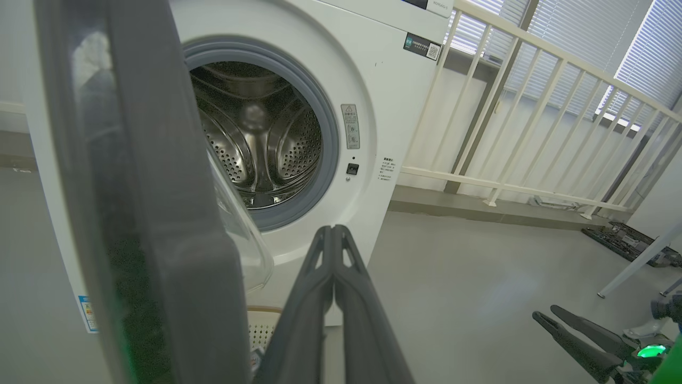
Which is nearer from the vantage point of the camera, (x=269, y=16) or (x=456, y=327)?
(x=269, y=16)

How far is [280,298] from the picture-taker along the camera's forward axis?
574 mm

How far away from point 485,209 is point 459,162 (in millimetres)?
358

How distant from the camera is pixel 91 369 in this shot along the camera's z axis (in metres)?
0.470

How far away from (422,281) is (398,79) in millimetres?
764

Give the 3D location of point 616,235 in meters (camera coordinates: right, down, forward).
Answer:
(2.033, 0.353, 1.845)

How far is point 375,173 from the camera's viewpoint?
19.25 inches

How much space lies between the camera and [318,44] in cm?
38.2

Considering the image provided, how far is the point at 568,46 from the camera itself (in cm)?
132.0

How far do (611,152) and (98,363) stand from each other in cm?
267.0

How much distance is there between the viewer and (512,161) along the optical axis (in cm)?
162.5

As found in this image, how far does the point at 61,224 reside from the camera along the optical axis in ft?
1.280

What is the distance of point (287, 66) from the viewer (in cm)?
38.6

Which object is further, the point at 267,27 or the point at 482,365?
the point at 482,365

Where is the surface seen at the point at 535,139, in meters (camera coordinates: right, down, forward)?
(1.211, -0.295, 1.605)

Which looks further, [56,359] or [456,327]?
[456,327]

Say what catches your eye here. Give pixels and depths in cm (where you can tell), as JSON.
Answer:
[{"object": "white table leg", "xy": [634, 266]}, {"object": "white railing", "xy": [533, 106], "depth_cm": 151.4}]

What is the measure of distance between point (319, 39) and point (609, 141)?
2.235m
